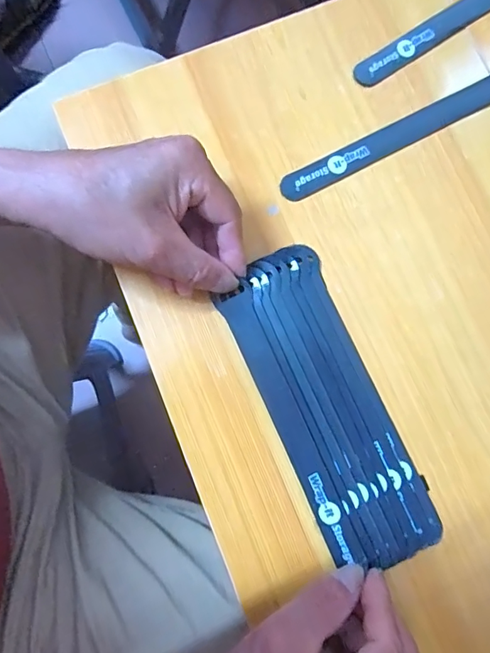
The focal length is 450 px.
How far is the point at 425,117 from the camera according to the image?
12.02 inches

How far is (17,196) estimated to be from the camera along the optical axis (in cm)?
23.2

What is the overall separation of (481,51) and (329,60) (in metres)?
0.115

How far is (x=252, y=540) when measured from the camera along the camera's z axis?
27.6 centimetres

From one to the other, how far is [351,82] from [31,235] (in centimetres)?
27.1

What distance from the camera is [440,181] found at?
292 mm

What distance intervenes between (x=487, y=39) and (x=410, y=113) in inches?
3.40

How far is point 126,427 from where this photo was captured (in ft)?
2.574

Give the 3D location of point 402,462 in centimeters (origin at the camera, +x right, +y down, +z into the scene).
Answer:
(9.8, 8.4, 27.7)

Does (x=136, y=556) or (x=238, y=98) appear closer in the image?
(x=238, y=98)

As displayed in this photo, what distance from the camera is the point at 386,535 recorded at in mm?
270

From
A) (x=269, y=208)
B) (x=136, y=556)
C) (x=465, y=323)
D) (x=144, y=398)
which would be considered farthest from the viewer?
(x=144, y=398)

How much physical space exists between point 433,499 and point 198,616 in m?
0.181

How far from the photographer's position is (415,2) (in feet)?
1.021

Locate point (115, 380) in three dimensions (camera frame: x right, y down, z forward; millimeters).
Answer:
(-219, 91, 799)

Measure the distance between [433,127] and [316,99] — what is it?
0.281 ft

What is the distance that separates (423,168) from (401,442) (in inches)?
7.22

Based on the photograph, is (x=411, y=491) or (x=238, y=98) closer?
(x=411, y=491)

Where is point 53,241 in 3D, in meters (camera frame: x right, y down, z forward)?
(-0.154, -0.070, 0.374)

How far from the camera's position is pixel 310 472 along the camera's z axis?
0.278m

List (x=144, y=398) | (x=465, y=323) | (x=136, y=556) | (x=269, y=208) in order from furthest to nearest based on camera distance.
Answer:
(x=144, y=398), (x=136, y=556), (x=269, y=208), (x=465, y=323)

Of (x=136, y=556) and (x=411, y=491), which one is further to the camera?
(x=136, y=556)

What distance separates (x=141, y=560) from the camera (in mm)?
358
